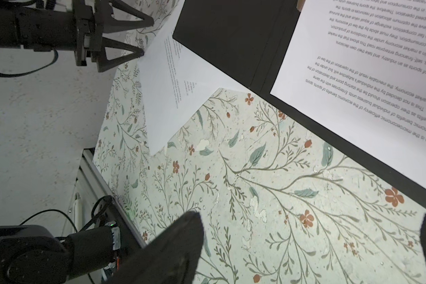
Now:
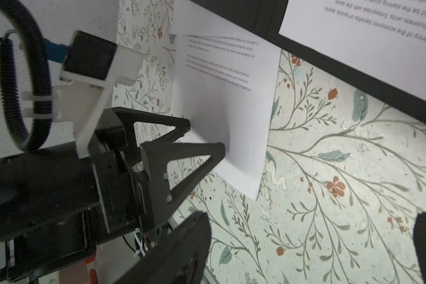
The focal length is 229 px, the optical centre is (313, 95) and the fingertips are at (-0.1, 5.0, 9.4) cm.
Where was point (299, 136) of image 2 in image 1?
[280, 175]
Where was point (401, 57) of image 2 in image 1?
[356, 122]
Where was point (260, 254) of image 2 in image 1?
[238, 283]
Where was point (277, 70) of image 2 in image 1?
[266, 120]
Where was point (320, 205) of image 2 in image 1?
[293, 235]
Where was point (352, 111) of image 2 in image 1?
[321, 158]
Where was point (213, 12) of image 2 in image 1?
[214, 66]
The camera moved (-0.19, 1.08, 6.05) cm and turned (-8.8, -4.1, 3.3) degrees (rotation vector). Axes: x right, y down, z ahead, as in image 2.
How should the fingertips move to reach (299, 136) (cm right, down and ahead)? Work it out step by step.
Match in image 1: (280, 175)
Lens distortion: small
Corrected for the turn = (280, 175) rotated by (8.8, 4.1, -3.3) degrees = (301, 138)
Parallax in x = 301 - 299 = 2 px, too small to triangulate
Estimated depth: about 19.5 cm
Right of the camera: about -1.2 cm
Down from the camera: about 3.3 cm
Offset = (right, down, depth) - fingertips = (-1.2, 3.3, 19.5) - (-0.1, 5.0, 9.4) = (-1.1, -1.7, 10.1) cm
Would the fingertips close on that exact spot? no
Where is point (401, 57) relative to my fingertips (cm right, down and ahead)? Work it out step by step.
Match in image 1: (356, 122)
Lens distortion: small
Corrected for the turn = (356, 122) rotated by (8.8, 4.1, -3.3) degrees = (373, 84)
Parallax in x = 373 - 401 = -28 px
Pixels from centre = 373 - 313 = 60 px
Depth = (focal length * move right - pixels from centre * move ahead) / parallax = (229 * (-0.19) - 60 * 6.05) / (-28) = (-43.51 - 363) / (-28) = -406.51 / (-28) = 14.5 cm
Right of the camera: about 5.6 cm
Down from the camera: about -2.2 cm
Offset = (right, down, depth) - fingertips = (5.6, -2.2, 14.5) - (-0.1, 5.0, 9.4) = (5.7, -7.2, 5.1) cm
Would the fingertips close on that exact spot? no
